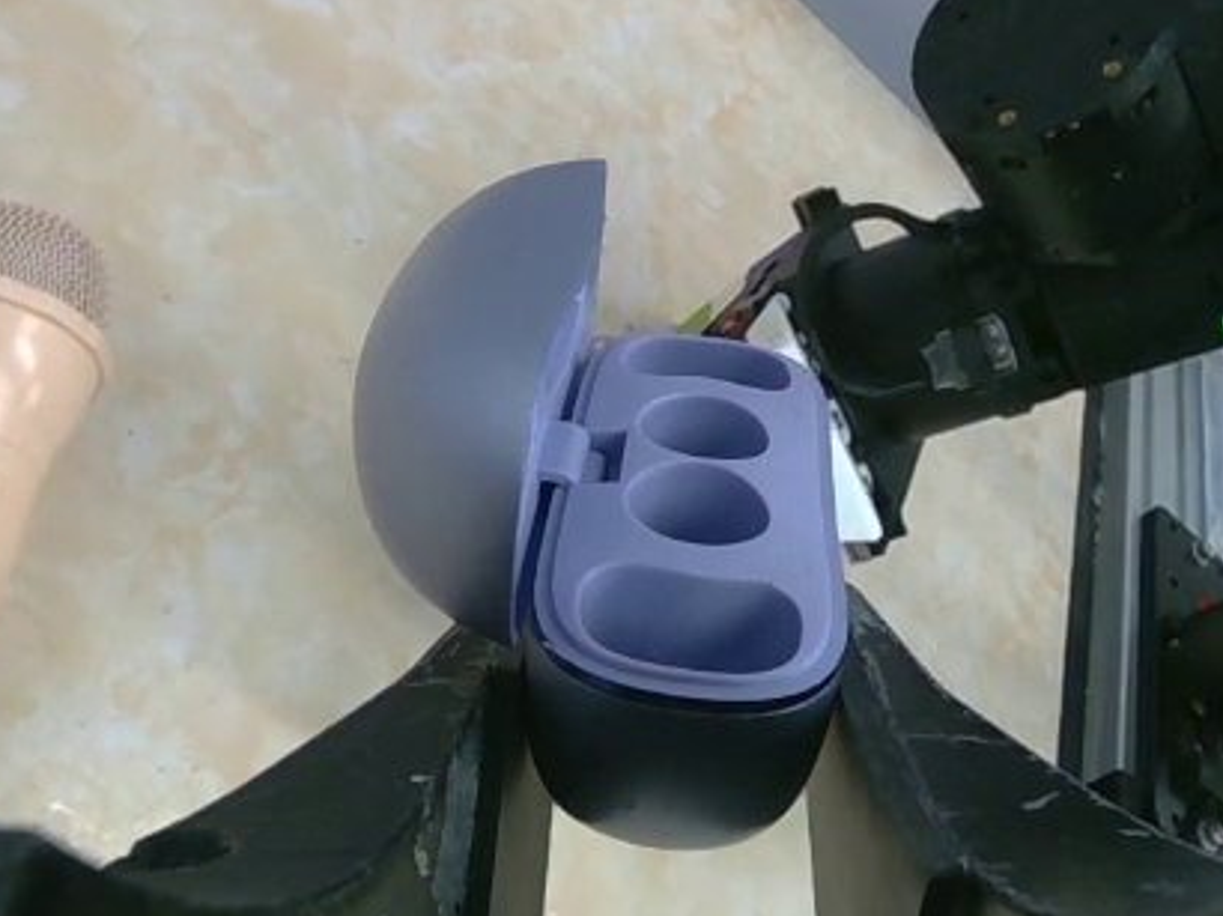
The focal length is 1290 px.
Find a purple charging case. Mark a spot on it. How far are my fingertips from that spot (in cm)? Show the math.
Where the fingertips would meet: pixel (674, 615), depth ≈ 14.9 cm
Purple charging case: pixel (586, 469), depth ≈ 12.3 cm
Forward = object depth - fingertip depth = 12.3 - 14.9 = -2.6 cm
Right of the fingertips ≈ -0.8 cm
Down from the fingertips ≈ -1.7 cm
Total distance = sqrt(forward^2 + right^2 + down^2) = sqrt((-2.6)^2 + (-0.8)^2 + (-1.7)^2) = 3.2 cm
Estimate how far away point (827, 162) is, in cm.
64.6
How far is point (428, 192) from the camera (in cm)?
44.8
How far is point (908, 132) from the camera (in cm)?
72.0
